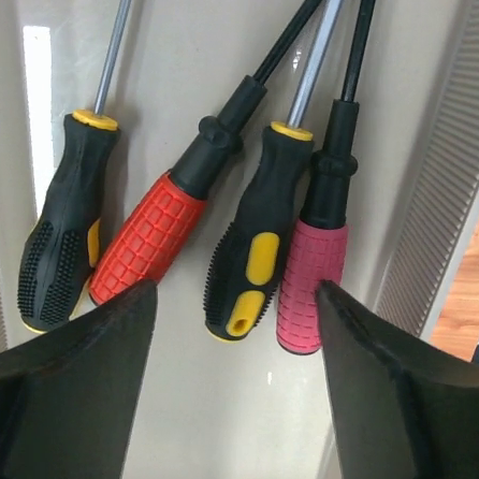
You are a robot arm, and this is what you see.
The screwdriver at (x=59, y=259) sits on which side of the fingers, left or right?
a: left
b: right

a

